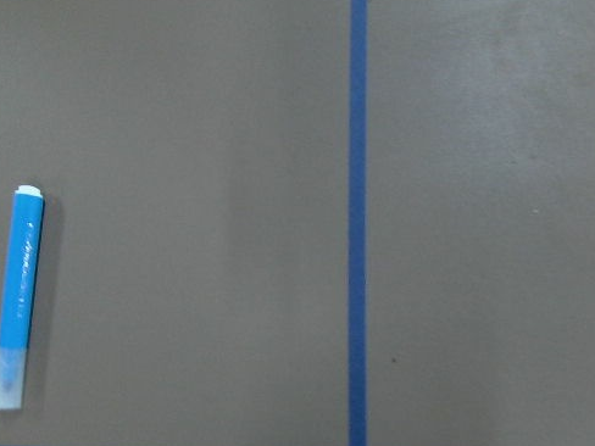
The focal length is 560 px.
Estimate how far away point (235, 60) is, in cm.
34.9
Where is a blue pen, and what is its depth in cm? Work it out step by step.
Location: (28, 201)
Opposite edges: (5, 408), (30, 186)
Span in the image = sqrt((30 - 5)**2 + (408 - 186)**2) = 223 px
Real span ~ 13.7 cm
Distance from the camera = focal length * real span / span in the image = 560 * 13.7 / 223 = 34.4 cm
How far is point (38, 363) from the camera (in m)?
0.341
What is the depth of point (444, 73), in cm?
33.1
